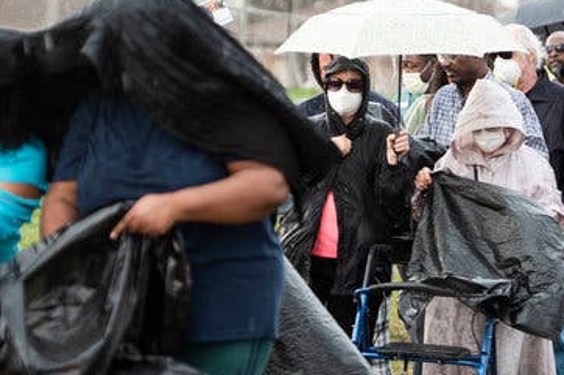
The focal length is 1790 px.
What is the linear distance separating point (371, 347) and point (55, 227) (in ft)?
11.2

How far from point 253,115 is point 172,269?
428mm

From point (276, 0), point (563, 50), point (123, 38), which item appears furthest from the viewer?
point (276, 0)

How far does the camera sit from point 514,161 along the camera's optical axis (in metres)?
7.83

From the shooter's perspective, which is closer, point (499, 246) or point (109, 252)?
point (109, 252)

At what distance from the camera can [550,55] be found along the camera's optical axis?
10.2 metres

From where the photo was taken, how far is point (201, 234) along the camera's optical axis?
4341 millimetres

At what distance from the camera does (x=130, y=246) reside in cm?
423

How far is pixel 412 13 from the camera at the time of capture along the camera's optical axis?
7.98 m

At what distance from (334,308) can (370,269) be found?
0.35 meters

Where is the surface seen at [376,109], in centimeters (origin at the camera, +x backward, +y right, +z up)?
(-828, 44, 36)

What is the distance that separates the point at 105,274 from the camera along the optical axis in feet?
14.0

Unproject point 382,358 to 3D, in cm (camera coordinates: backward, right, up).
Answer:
(-766, 43, -74)

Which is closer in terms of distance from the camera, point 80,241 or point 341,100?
point 80,241

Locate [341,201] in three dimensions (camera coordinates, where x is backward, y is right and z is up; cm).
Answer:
(-782, 26, -6)

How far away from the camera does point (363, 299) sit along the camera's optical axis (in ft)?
24.9

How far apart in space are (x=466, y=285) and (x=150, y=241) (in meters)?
3.33

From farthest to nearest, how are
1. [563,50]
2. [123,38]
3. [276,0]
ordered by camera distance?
[276,0]
[563,50]
[123,38]

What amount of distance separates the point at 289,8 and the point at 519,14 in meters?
7.93

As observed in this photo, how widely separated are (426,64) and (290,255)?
2743 millimetres

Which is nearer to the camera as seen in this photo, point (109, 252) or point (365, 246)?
point (109, 252)

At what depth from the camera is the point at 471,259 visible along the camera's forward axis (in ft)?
24.8

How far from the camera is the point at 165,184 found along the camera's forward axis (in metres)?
4.29
